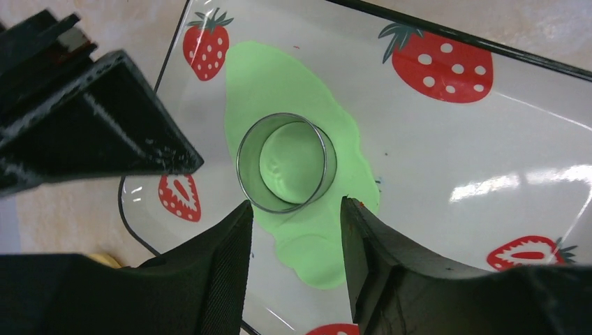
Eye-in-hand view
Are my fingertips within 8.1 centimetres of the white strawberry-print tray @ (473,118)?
no
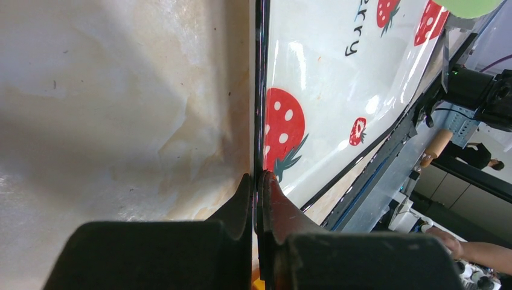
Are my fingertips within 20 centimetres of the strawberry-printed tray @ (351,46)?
yes
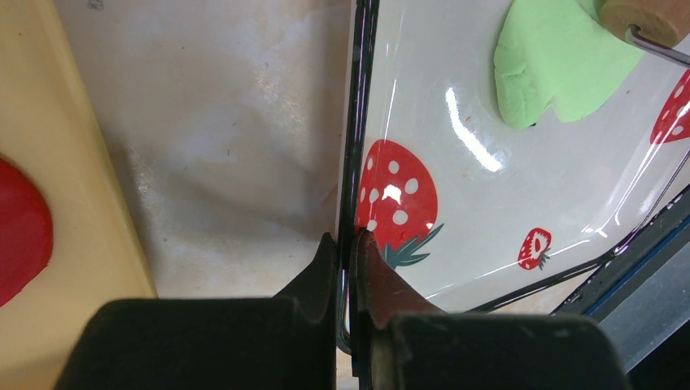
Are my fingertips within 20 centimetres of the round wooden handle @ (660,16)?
yes
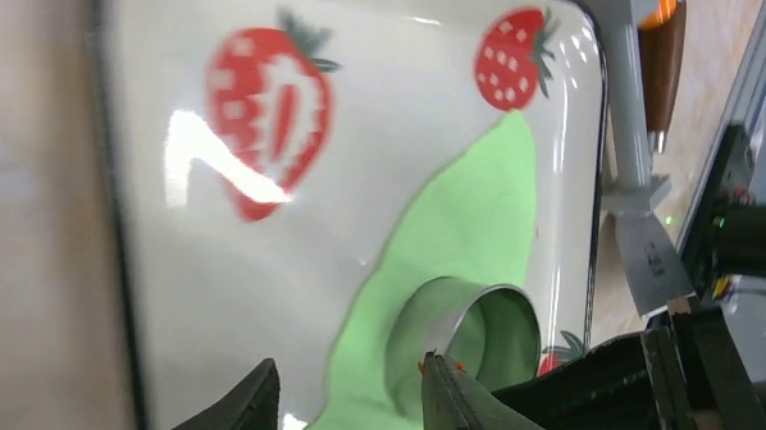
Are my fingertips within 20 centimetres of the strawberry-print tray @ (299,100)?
yes
